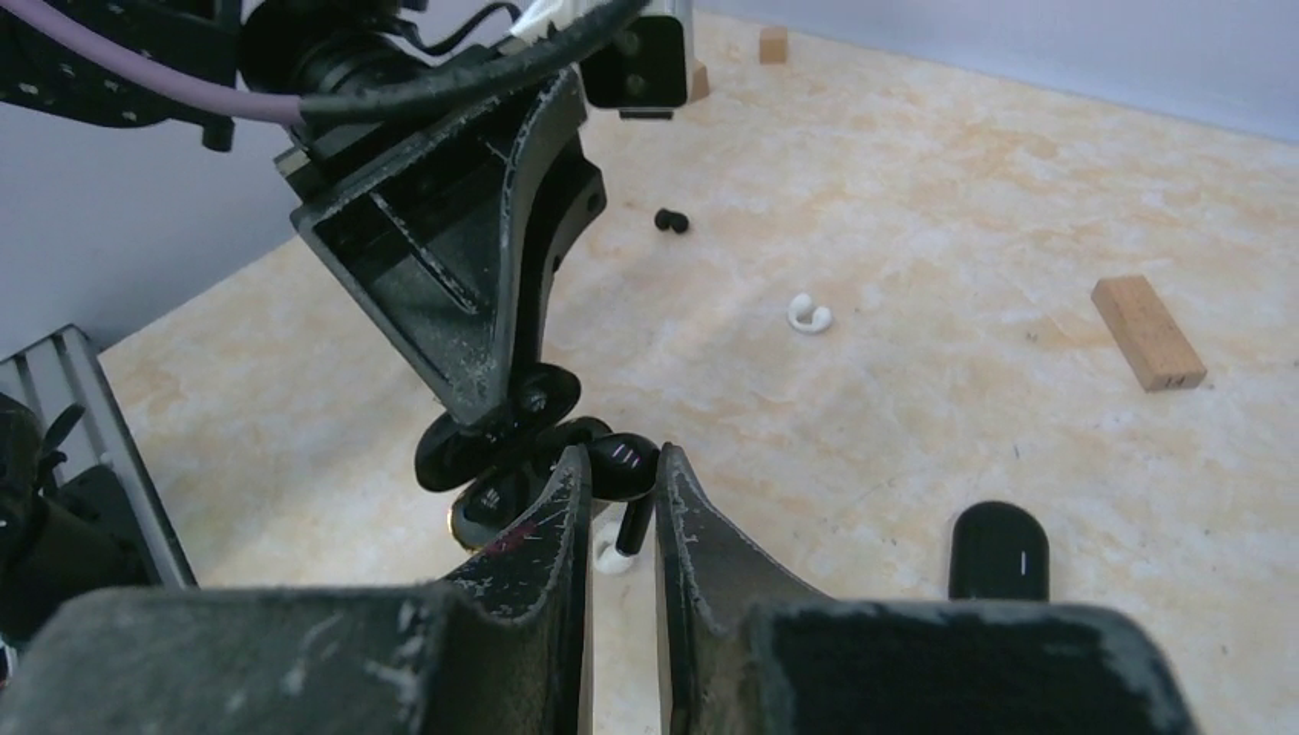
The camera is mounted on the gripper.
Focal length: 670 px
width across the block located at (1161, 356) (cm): 3
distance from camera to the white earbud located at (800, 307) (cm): 42
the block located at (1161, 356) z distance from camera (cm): 35
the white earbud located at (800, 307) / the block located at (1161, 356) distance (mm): 194
